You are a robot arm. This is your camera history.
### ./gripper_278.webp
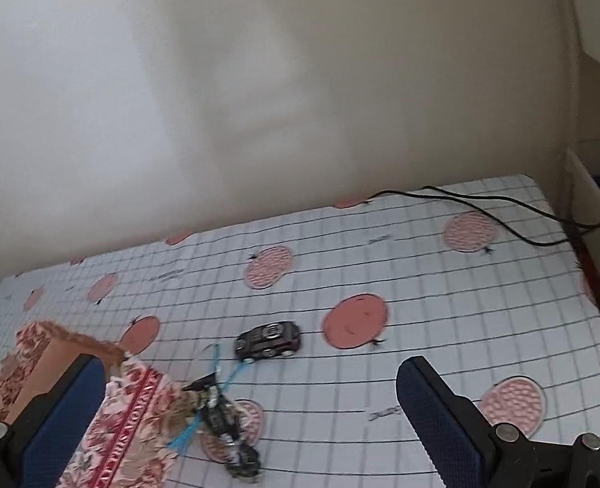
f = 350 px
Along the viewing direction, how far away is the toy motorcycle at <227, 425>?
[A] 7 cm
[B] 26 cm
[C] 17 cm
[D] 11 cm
B
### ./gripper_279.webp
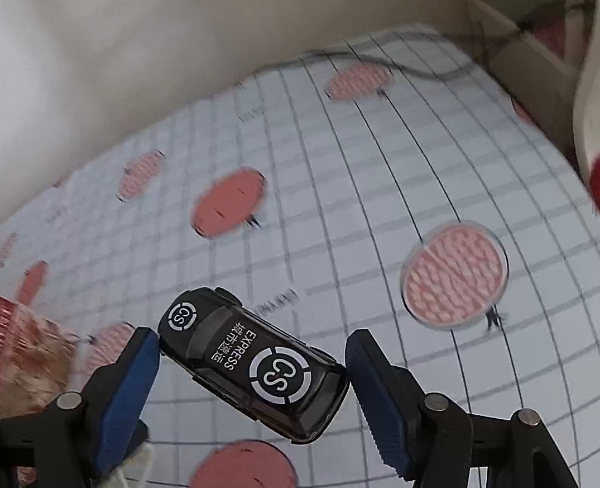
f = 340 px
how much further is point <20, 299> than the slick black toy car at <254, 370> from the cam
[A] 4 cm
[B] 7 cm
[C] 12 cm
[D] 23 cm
D
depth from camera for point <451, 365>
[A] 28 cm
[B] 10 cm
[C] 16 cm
C
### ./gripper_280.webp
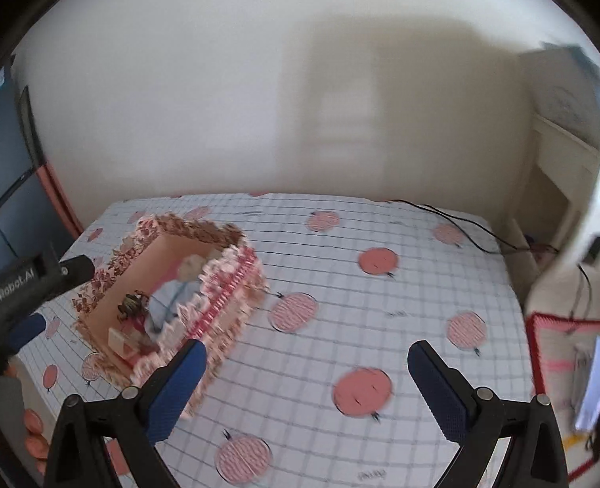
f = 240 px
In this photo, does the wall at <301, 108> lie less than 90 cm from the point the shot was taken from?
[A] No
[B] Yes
B
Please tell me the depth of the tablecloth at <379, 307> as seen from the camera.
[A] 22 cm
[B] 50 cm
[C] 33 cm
C
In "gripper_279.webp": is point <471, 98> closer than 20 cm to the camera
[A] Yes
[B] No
B
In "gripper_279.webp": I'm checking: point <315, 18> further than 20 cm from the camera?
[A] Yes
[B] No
A
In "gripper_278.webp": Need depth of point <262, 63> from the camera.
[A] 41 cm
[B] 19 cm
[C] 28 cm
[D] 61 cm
A
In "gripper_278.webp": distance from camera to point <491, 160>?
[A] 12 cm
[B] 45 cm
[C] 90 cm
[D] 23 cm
B
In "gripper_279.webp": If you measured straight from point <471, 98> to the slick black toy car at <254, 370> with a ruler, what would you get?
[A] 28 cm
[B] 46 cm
A
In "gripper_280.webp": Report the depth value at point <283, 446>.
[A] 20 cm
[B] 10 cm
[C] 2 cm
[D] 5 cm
A
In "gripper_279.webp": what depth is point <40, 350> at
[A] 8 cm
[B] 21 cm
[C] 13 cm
B
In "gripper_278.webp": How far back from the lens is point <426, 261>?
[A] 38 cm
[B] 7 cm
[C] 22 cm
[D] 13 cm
A
